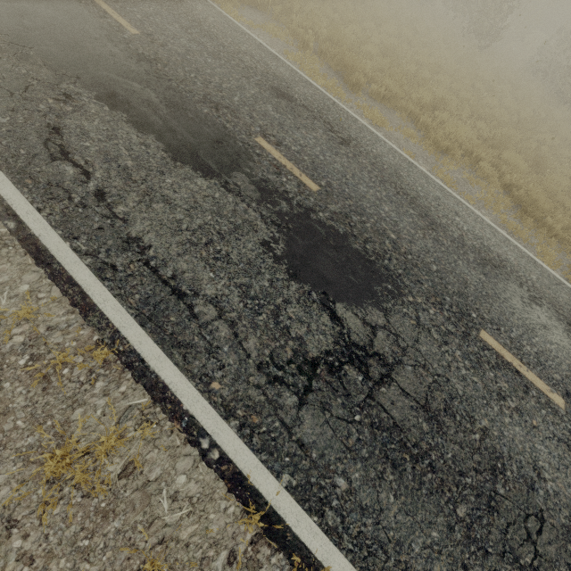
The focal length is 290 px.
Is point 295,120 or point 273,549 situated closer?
point 273,549

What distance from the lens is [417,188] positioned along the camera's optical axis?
6324mm

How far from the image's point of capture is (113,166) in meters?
3.88

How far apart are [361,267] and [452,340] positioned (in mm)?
1681

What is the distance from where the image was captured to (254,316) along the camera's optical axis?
11.1 feet

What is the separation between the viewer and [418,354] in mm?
3832

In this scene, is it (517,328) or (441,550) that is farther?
(517,328)

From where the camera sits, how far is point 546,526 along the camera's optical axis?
3.17m

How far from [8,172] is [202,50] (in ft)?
16.6

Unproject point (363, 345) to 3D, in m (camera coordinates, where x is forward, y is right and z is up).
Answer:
(3.64, 1.00, -0.77)

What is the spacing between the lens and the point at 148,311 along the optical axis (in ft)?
10.1

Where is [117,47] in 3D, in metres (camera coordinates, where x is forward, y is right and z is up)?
(5.29, -3.12, 4.41)

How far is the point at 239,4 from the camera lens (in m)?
9.31

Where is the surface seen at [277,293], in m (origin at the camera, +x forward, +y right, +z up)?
(3.65, -0.10, -0.11)

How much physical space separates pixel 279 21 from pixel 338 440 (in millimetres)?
12678

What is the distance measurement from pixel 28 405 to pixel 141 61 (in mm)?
5951

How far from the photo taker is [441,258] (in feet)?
16.9

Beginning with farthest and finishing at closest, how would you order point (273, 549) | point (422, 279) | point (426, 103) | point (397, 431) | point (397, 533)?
point (426, 103) → point (422, 279) → point (397, 431) → point (397, 533) → point (273, 549)

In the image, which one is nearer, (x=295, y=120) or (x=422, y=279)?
(x=422, y=279)

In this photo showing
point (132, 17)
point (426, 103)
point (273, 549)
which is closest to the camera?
point (273, 549)

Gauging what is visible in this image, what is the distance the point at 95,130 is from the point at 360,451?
542 centimetres

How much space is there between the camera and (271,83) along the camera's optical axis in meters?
6.64

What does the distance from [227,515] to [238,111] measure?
6.13m
